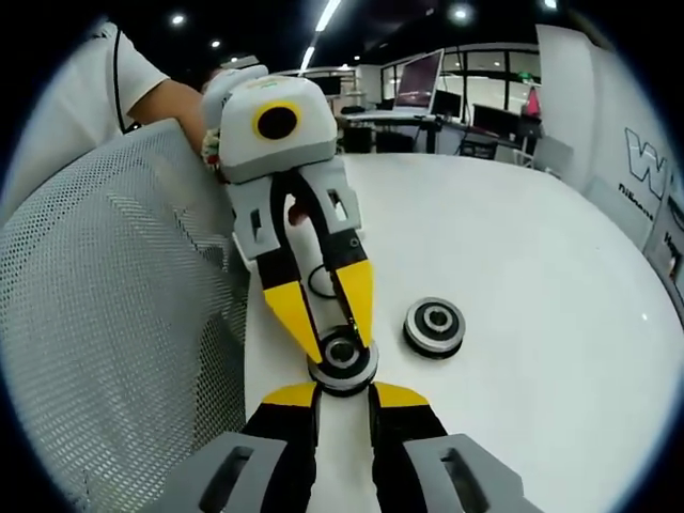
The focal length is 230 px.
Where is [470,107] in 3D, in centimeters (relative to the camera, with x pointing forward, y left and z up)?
(268.0, -218.3, 286.5)

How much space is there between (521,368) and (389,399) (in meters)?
0.115

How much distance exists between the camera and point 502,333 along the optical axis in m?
0.142

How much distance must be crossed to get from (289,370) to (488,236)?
0.871 ft

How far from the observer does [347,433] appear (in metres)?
0.104

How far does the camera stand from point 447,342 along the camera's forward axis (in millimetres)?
124

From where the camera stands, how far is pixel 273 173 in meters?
0.141

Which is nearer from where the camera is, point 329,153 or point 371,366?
point 371,366

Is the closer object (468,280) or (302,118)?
(302,118)

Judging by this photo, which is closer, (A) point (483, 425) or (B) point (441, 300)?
(A) point (483, 425)

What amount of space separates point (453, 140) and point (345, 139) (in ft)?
7.009

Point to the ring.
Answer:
(342, 386)

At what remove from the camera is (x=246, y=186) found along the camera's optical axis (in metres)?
0.137

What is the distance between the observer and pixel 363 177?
38.7 cm

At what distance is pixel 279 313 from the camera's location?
11.5cm

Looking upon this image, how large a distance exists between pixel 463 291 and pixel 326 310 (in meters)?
0.118

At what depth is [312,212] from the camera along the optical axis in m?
0.150

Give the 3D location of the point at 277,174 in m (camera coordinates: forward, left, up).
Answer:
(0.144, 0.047, 0.069)
